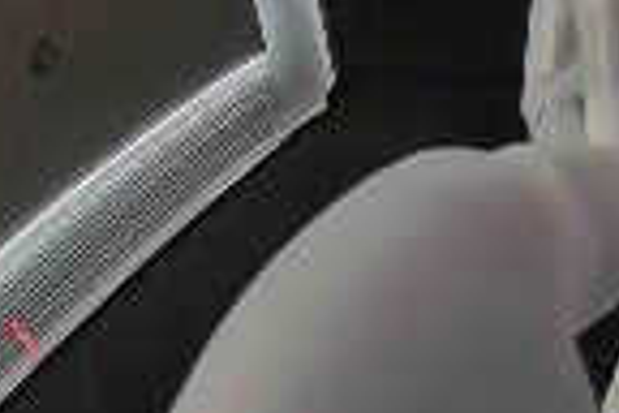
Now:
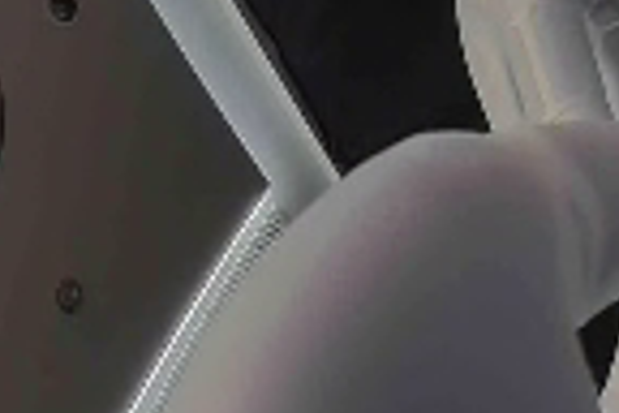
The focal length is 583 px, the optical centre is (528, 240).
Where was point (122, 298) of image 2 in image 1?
[91, 85]
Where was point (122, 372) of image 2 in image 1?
[68, 155]
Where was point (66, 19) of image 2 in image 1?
out of view
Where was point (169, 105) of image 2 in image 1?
out of view
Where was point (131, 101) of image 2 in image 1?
out of view
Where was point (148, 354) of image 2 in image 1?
[98, 151]
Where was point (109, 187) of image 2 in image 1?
out of view
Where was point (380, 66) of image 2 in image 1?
out of view
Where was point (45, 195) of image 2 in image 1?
out of view
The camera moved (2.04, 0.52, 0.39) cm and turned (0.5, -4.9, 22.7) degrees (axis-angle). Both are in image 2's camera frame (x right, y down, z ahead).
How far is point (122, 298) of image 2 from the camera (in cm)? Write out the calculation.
Match in image 1: (91, 85)
Lens distortion: too large to triangulate
Estimated depth ≈ 110.3 cm
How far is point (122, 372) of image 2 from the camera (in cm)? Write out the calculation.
Match in image 1: (68, 155)
Lens distortion: too large to triangulate
Estimated depth ≈ 108.1 cm
